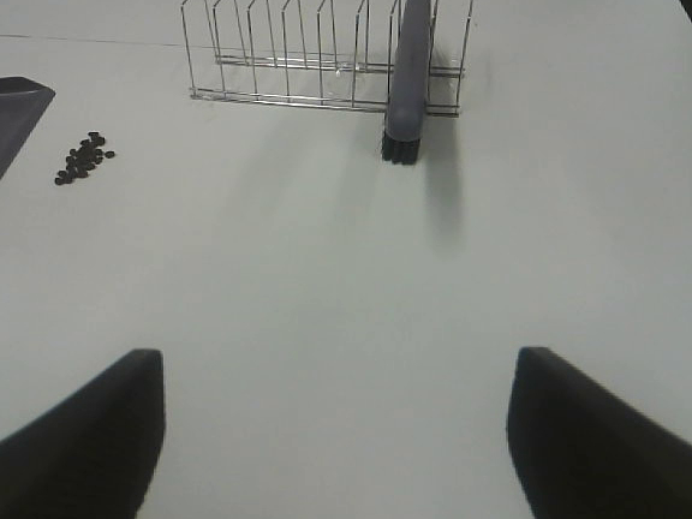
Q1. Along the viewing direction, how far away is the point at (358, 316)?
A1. It's 0.453 m away.

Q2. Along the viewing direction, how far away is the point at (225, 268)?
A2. It's 0.487 m away.

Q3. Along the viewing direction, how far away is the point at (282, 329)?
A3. It's 0.446 m away.

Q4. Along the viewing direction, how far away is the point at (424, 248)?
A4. It's 0.502 m away.

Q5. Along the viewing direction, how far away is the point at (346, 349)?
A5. It's 0.435 m away.

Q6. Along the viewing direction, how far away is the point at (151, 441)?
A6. It's 0.112 m away.

